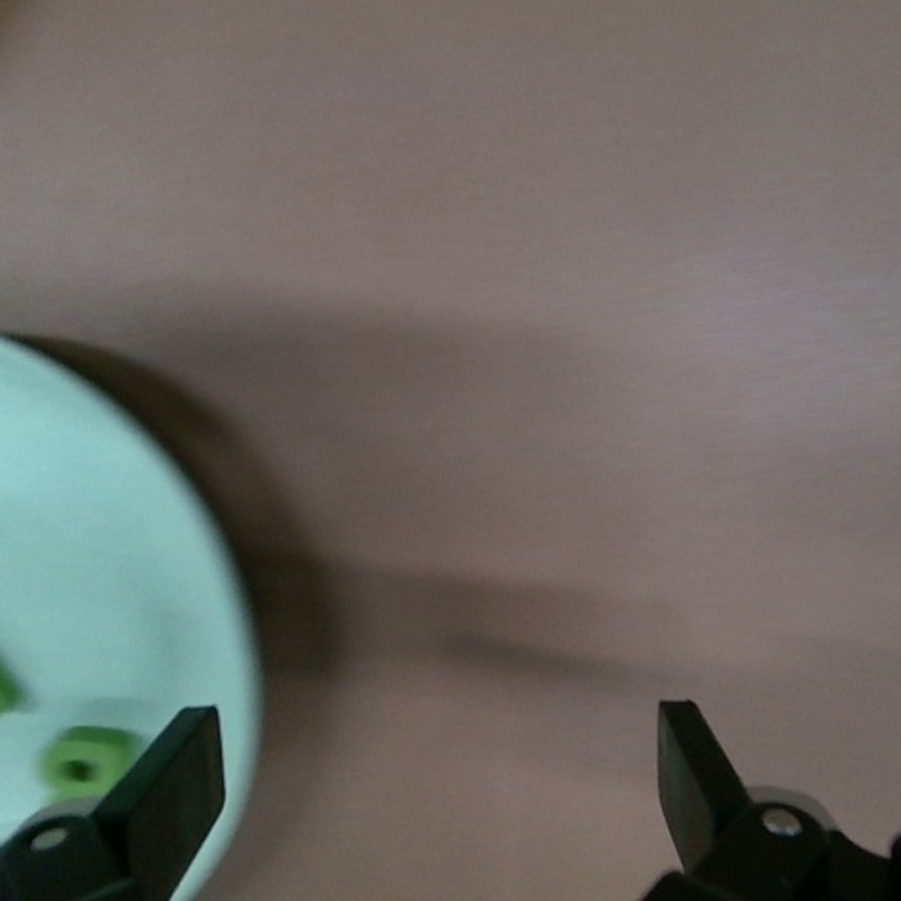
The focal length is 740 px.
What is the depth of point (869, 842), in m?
0.223
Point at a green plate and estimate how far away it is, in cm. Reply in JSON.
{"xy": [37, 523], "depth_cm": 21.3}
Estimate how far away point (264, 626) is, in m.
0.220
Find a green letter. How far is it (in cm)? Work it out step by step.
Location: (88, 758)
Edge pixels: (87, 727), (87, 796)
Apparent size = 796 − 727 = 69 px
Real size ≈ 2.1 cm
Depth = focal length × real size ÷ apparent size = 740 × 2.1 ÷ 69 = 22.5 cm
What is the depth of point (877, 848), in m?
0.224
